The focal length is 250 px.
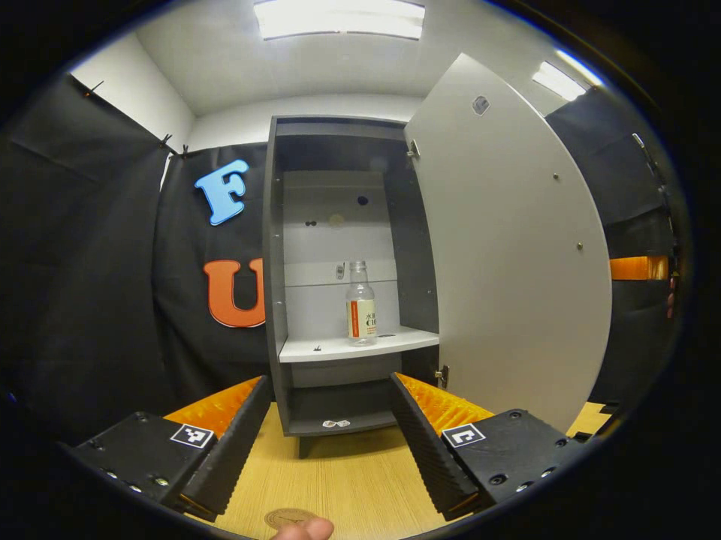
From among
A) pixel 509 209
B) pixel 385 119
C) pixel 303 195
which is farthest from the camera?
pixel 303 195

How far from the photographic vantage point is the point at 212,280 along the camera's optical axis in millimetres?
818

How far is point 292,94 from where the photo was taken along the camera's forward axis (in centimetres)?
155.9

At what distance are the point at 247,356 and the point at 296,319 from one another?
1.119 feet

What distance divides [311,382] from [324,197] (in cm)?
66.3

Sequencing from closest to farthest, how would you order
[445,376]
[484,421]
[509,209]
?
[484,421] → [509,209] → [445,376]

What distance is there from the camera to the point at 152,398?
1.794 ft

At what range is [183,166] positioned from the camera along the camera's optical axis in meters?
0.879

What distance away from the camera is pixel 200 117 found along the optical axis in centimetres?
141.9

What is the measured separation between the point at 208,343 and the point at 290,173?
797mm

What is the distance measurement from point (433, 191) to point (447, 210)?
0.075 meters

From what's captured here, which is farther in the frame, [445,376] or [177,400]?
[177,400]

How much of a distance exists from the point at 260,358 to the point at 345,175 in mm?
820

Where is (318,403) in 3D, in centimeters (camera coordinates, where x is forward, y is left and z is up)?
(51.6, 9.6, -38.8)

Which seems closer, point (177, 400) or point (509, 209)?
point (509, 209)

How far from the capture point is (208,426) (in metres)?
0.068

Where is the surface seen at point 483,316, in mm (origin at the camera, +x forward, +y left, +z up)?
(373, -216, -89)

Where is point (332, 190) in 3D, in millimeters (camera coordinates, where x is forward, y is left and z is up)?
(755, 89, 300)

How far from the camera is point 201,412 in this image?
77 millimetres

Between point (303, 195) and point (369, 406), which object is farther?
point (303, 195)

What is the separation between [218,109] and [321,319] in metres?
2.338

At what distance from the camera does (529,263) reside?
0.284 m

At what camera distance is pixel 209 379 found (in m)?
0.767
